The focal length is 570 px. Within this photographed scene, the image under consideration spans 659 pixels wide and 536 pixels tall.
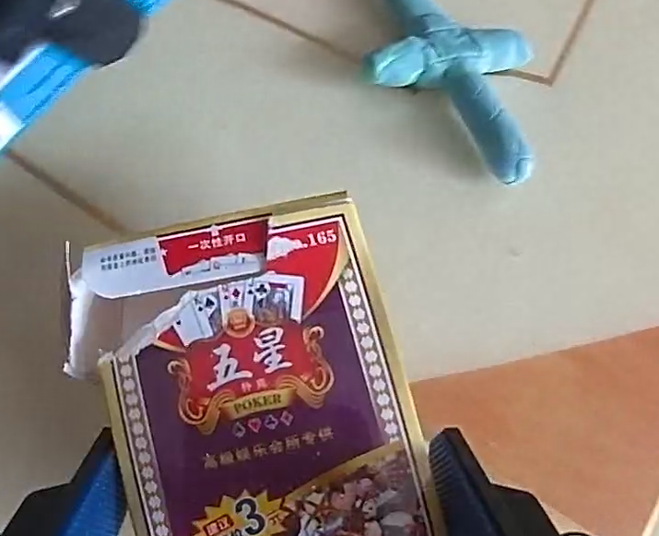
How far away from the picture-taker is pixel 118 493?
0.100 m

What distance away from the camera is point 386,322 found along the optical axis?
0.367ft

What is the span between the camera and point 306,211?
0.118 m

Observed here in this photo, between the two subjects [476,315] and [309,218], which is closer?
[309,218]

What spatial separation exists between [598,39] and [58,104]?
0.222 m

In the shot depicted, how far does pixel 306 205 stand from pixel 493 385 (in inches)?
3.10

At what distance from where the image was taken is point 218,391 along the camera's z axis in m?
0.103

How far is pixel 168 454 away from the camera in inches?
3.88

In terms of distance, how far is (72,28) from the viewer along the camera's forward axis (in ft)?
0.324

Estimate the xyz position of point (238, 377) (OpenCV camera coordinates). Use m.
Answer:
(-0.017, 0.021, 0.105)

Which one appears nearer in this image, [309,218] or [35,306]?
[309,218]

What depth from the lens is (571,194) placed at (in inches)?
7.17

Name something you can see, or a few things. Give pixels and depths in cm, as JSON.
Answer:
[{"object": "purple poker card box", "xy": [274, 437], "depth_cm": 10.1}]

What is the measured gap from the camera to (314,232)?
117 millimetres

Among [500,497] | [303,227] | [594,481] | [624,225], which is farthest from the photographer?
[624,225]

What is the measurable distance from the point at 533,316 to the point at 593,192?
0.180 feet

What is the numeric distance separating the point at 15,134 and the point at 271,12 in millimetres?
120

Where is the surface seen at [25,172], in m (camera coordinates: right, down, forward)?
(-0.102, -0.034, 0.170)
